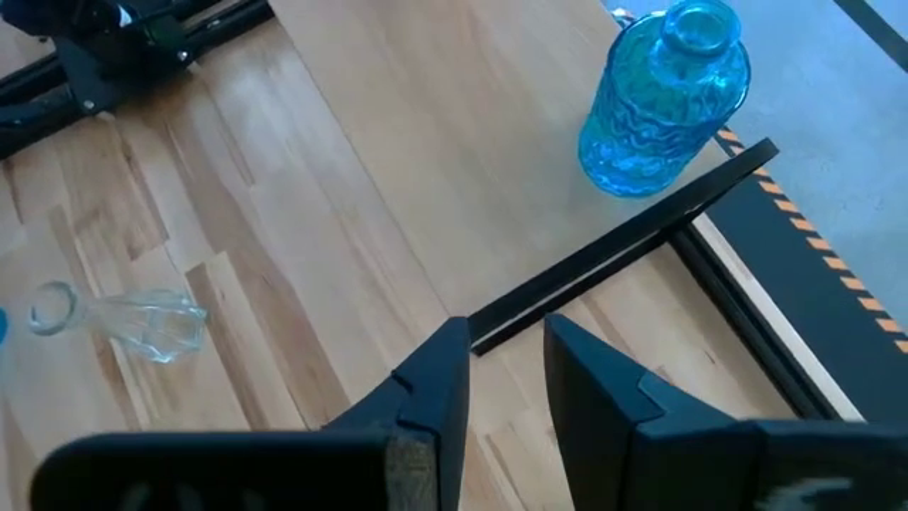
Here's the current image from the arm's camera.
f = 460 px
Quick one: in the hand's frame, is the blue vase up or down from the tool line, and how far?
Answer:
Up 5.9 cm
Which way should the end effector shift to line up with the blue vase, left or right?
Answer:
Right
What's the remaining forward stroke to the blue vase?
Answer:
11.0 cm
